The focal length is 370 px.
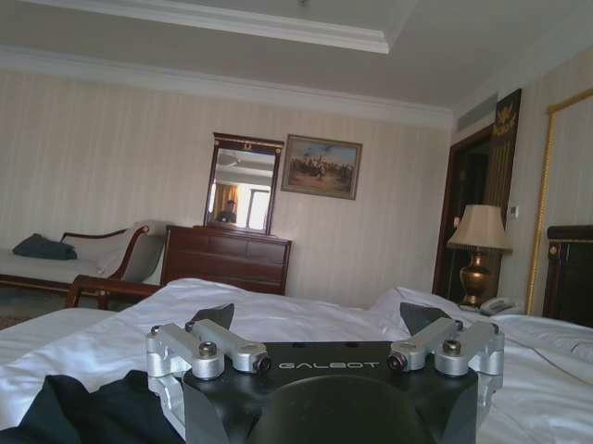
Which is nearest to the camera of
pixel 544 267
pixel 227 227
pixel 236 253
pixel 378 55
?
pixel 544 267

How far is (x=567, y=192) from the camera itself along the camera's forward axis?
2.117 m

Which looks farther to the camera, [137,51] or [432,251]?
[432,251]

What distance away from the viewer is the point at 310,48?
3.004 meters

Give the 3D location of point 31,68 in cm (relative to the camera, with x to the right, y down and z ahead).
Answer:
(-275.0, -162.8, 376.8)

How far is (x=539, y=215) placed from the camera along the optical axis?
2309 mm

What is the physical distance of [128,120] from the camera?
3795 millimetres

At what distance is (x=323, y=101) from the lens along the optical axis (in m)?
3.860

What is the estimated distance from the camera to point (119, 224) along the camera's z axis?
376.9cm

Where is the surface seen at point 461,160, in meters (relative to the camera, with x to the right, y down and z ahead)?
(1.671, -0.665, 3.699)

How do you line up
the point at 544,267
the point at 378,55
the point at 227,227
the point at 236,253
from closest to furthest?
1. the point at 544,267
2. the point at 378,55
3. the point at 236,253
4. the point at 227,227

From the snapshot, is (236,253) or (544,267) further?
(236,253)

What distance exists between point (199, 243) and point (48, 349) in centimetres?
256.1

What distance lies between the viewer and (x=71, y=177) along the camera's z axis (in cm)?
376.0

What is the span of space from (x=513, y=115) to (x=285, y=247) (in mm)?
2120

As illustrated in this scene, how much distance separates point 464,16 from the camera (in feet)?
7.775

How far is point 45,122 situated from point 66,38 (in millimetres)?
904

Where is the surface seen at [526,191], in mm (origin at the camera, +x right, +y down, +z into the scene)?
(1571, -232, 2486)

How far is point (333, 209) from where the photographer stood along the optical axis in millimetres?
3843

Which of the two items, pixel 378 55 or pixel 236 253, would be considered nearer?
pixel 378 55

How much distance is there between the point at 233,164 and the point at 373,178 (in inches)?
57.91

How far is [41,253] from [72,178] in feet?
2.798

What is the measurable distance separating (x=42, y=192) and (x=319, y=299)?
10.061 ft
